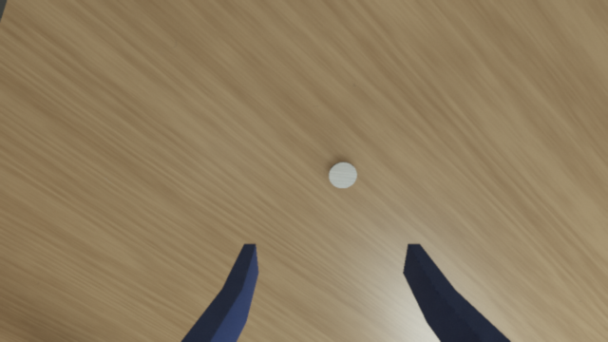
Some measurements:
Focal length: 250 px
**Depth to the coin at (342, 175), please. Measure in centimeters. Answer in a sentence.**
From the lens, the coin at (342, 175) is about 17.3 centimeters away.

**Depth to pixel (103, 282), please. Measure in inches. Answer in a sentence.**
In this image, the depth of pixel (103, 282) is roughly 8.8 inches.

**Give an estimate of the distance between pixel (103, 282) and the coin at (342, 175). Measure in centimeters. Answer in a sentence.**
The vector from pixel (103, 282) to the coin at (342, 175) has a length of 23.7 centimeters.

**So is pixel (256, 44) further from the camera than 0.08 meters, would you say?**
Yes

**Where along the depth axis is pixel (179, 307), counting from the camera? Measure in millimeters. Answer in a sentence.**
Pixel (179, 307) is at a depth of 231 millimeters.

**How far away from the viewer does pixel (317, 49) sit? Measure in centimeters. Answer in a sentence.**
From the lens, pixel (317, 49) is about 14.7 centimeters away.

